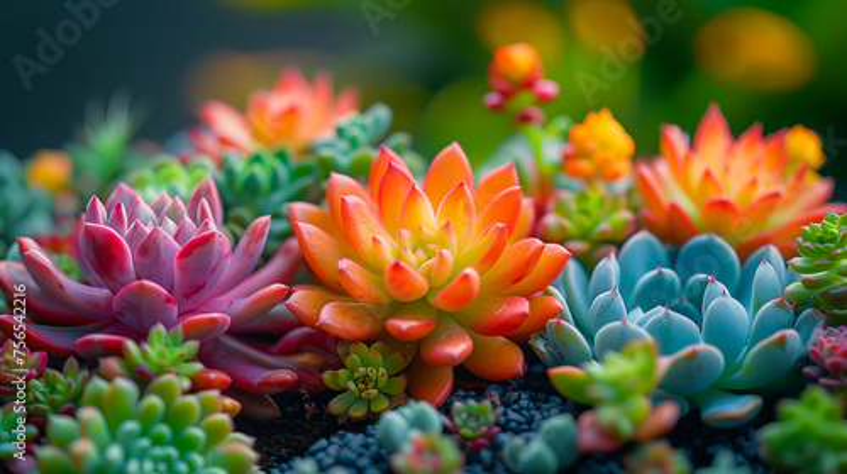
> what depth is the blurred yellow flower located at 756,49 at
(Unit: inches) Number only.
25.1
> Is the distance from the camera to the orange succulent rosette located at 429,266 smaller than the distance from the camera to the small green succulent located at 617,398? Reply YES or NO.
NO
> Tell me if the spot at 583,24 is farther away than the blue-green succulent leaf located at 727,327. Reply YES or NO.
YES
> So how far away from us is the teal succulent rosette located at 686,320 in this picture? (Unit: inches) Number only.
15.7
